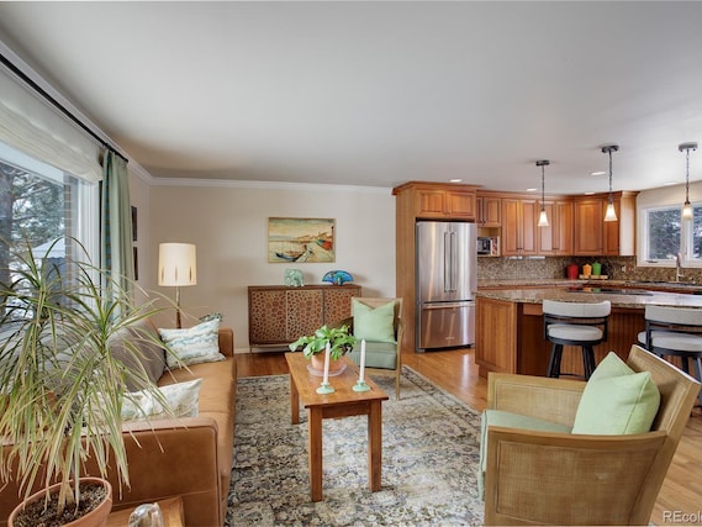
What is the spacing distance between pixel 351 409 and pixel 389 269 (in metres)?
3.75

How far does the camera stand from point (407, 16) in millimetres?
1558

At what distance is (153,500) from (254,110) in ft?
7.40

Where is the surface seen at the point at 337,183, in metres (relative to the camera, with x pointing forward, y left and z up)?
(5.34, 0.19, 1.12)

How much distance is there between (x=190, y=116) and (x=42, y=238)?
126 centimetres

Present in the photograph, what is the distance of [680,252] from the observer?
5557 millimetres

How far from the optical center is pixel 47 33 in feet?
5.47

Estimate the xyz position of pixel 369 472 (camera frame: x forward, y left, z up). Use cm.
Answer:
(213, -10, -116)

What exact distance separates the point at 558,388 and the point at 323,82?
206 cm

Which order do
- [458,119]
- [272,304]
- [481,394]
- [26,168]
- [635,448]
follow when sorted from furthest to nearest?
[272,304] → [481,394] → [458,119] → [26,168] → [635,448]

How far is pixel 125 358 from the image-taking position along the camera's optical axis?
237 cm

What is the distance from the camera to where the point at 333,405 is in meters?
2.14

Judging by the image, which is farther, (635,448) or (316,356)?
(316,356)

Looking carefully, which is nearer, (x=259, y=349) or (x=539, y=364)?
(x=539, y=364)

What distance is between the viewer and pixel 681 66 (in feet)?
6.49

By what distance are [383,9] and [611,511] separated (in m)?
2.06

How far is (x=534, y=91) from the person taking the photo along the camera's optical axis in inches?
91.1

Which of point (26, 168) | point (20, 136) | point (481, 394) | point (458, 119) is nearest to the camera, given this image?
point (20, 136)

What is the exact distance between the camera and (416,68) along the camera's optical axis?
2002mm

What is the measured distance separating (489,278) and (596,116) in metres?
3.94

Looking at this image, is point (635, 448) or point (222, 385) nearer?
point (635, 448)

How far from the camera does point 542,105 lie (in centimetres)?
252

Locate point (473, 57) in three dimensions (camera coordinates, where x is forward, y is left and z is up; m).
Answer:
(1.90, -0.60, 1.02)
